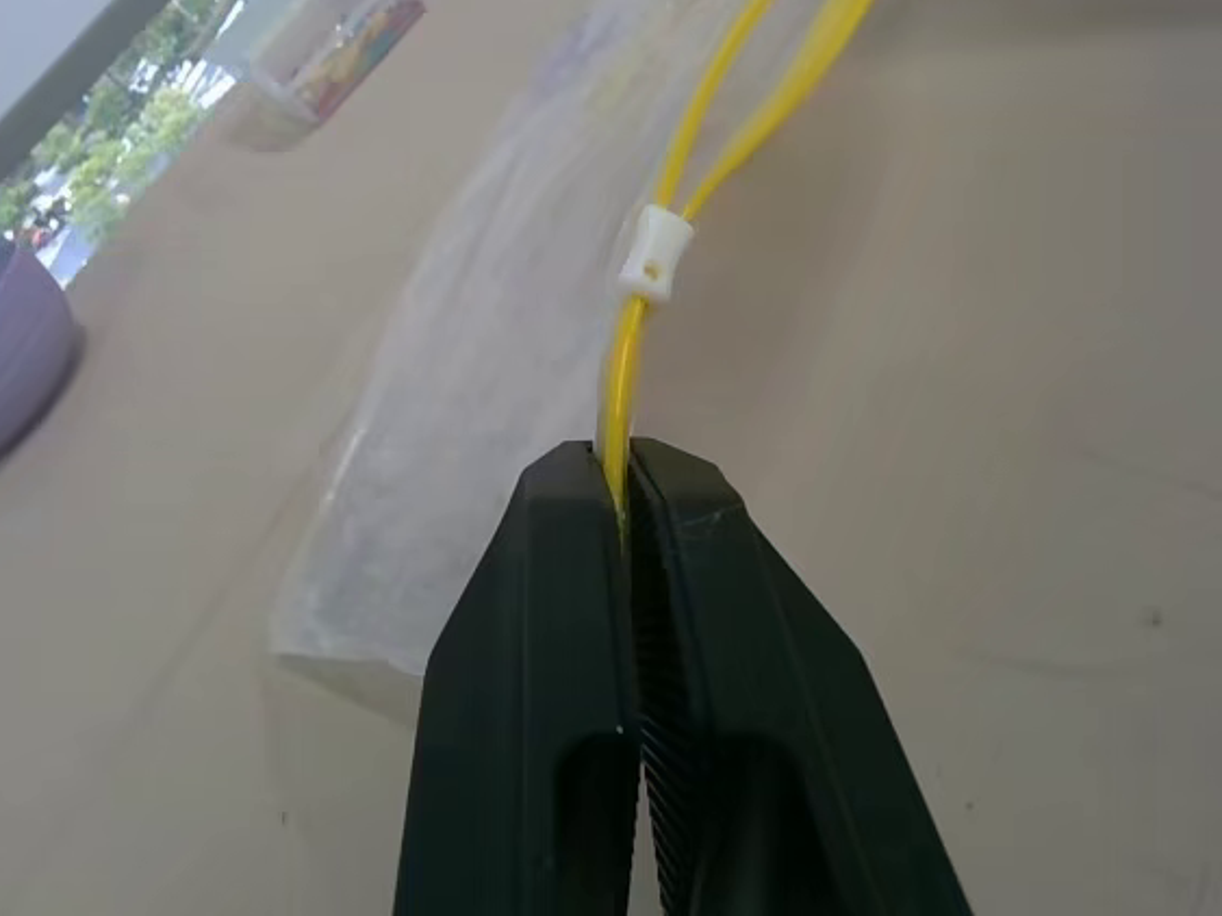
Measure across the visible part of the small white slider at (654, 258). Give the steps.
True size ≈ 1.3 cm
Endpoints: (641, 296), (671, 212)
Size in pixels = √((671 − 641)² + (296 − 212)²) = 89 px
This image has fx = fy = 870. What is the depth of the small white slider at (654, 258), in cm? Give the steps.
Depth = focal length × true size ÷ size in pixels = 870 × 1.3 ÷ 89 = 12.7 cm
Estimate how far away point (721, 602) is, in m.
0.067
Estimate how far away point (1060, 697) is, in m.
0.093
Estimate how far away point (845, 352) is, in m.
0.135
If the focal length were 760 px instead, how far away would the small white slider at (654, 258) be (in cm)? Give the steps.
Depth = focal length × true size ÷ size in pixels = 760 × 1.3 ÷ 89 = 11.1 cm
